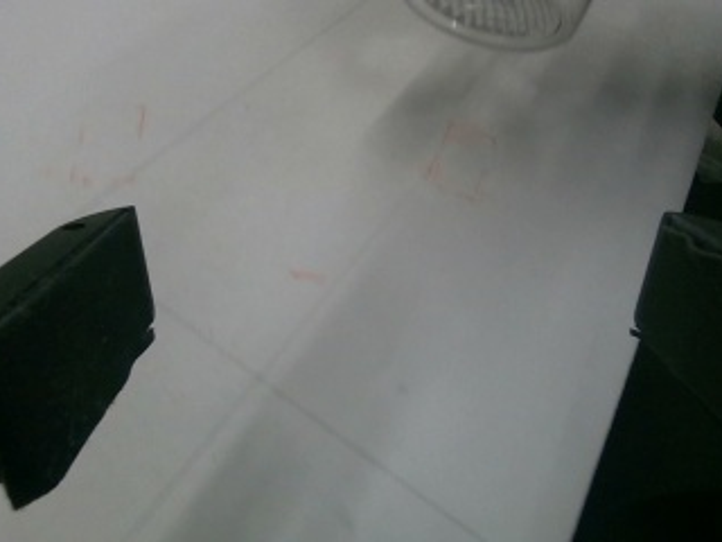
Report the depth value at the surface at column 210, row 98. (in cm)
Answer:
I'd estimate 22.3 cm.
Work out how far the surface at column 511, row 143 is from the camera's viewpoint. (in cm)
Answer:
It's about 23.7 cm away.
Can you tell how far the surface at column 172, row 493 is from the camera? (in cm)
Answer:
Its depth is about 14.0 cm.
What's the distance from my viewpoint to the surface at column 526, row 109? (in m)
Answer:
Roughly 0.253 m.
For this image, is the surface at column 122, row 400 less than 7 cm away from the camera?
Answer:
no
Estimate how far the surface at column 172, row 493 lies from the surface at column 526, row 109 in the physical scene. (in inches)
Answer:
approx 9.1 in
